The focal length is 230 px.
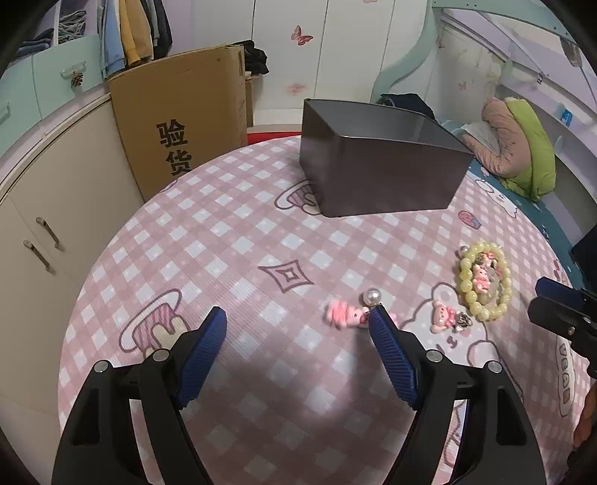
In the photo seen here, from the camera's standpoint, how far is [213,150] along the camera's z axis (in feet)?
2.354

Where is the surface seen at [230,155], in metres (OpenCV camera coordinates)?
(-0.078, -0.106, 0.234)

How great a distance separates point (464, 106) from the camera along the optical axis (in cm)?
120.5

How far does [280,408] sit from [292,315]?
0.175ft

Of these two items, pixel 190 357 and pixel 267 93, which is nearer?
pixel 190 357

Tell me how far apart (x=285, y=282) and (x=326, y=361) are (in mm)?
53

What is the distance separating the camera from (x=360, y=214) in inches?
7.23

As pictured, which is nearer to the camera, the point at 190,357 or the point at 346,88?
the point at 190,357

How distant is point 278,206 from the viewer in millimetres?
183

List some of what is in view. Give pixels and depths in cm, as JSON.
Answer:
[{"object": "box", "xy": [377, 175], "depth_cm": 15.4}, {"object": "cloth", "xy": [261, 231], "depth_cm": 16.5}, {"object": "pink charm", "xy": [341, 315], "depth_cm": 12.8}]

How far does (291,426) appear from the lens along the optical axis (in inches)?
3.49

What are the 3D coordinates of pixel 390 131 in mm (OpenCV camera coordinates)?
(103, -135, 222)

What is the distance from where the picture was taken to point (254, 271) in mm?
144

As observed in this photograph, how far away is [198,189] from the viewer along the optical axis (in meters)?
0.193

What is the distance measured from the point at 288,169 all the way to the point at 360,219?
0.090 metres

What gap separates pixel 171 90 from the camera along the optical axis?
50.0 centimetres

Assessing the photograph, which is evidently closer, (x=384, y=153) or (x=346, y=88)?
(x=384, y=153)

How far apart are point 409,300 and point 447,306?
0.105ft
